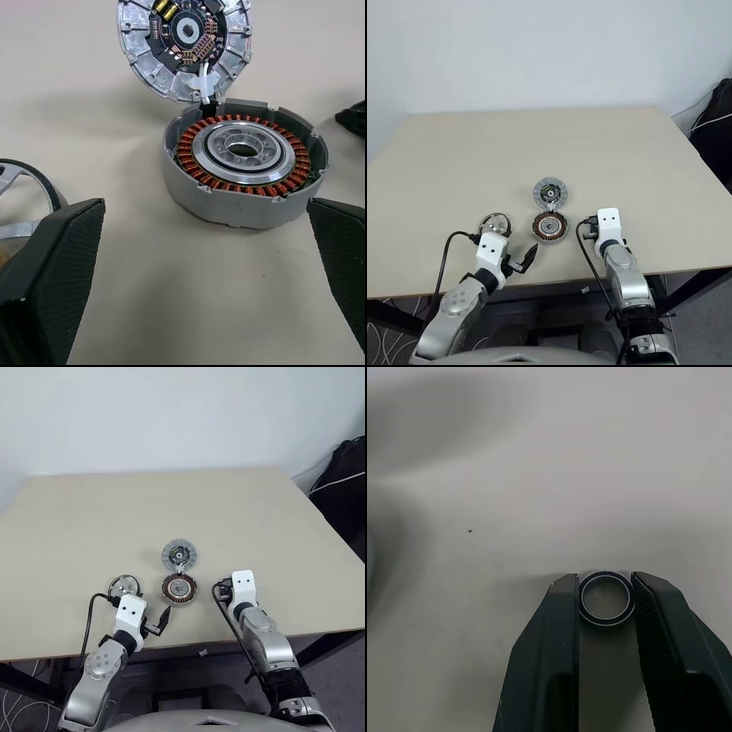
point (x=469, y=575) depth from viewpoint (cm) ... 11
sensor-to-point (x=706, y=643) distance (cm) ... 6
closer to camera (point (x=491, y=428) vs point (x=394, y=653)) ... point (x=394, y=653)
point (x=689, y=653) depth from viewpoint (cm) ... 6
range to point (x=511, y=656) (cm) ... 6
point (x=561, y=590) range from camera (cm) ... 8
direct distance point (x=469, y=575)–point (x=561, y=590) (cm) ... 4
